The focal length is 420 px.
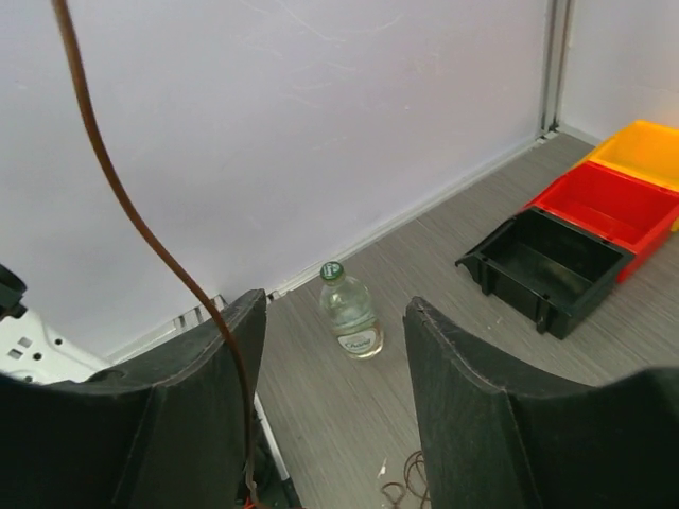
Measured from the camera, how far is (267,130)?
1.948 ft

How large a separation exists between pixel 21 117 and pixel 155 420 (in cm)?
54.8

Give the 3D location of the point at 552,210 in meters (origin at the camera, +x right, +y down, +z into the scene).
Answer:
(0.286, -0.059, 0.559)

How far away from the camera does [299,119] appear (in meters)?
0.60

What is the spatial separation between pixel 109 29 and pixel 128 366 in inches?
19.68

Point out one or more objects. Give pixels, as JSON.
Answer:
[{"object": "brownish strand", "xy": [127, 212]}, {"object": "small clear bottle", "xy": [349, 313]}]

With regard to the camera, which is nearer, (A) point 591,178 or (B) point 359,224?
(A) point 591,178

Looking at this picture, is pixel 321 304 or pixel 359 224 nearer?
pixel 321 304

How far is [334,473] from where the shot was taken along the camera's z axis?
484 mm

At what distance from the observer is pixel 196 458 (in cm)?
8.1

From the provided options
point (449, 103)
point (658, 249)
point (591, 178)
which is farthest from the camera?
point (449, 103)

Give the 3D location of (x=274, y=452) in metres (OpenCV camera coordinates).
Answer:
(-0.083, 0.248, 0.516)

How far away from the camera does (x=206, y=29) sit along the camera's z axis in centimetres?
48.7

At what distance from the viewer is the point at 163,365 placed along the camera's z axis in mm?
82

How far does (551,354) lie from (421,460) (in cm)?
20.4

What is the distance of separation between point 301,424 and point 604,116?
718 millimetres

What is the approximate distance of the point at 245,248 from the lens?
2.287 ft

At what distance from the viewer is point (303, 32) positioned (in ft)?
1.76
